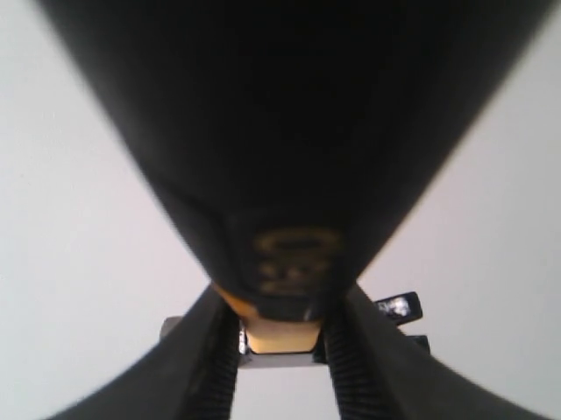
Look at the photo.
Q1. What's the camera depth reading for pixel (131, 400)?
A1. 2.5 inches

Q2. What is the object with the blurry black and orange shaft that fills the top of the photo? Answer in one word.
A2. Hammer

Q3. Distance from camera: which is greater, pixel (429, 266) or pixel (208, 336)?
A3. pixel (429, 266)

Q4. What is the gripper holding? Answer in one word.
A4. Hammer

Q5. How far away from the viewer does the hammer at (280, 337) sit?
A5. 4.0 inches

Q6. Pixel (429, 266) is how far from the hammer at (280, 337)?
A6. 13.8 inches

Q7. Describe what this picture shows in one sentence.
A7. A close-up view looks down the black and orange handle of what appears to be a hammer, with dark gripper fingers around it and a plain pale surface behind.

